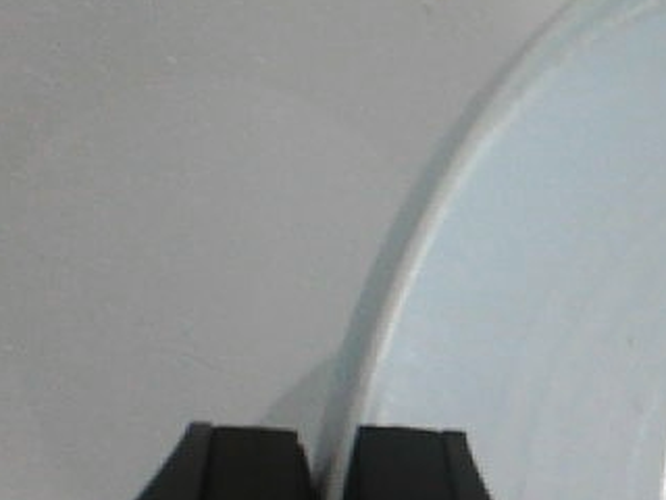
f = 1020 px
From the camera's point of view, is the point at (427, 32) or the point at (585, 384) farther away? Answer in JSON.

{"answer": "point at (427, 32)"}

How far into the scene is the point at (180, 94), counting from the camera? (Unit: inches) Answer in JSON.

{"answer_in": 8.9}

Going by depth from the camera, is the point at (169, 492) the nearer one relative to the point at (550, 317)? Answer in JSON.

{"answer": true}

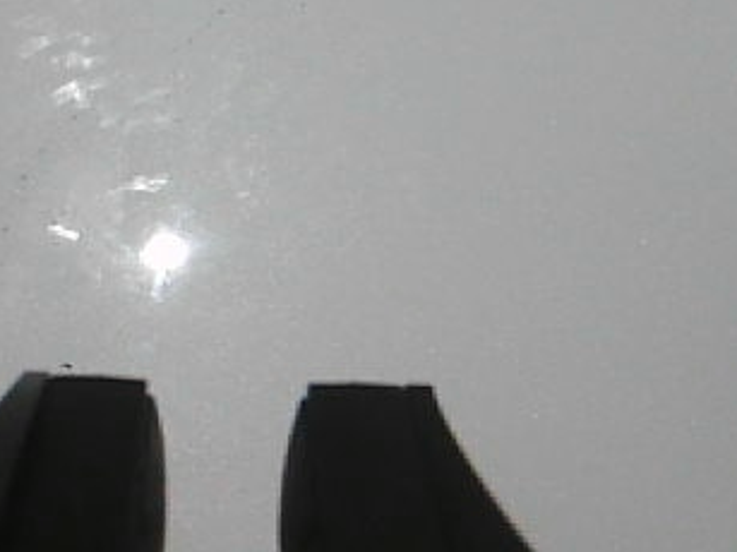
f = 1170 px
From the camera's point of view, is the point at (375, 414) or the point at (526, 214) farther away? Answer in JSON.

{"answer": "point at (526, 214)"}

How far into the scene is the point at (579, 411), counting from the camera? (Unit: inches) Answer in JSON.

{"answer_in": 14.2}

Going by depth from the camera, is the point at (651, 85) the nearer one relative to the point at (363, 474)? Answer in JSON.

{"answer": false}

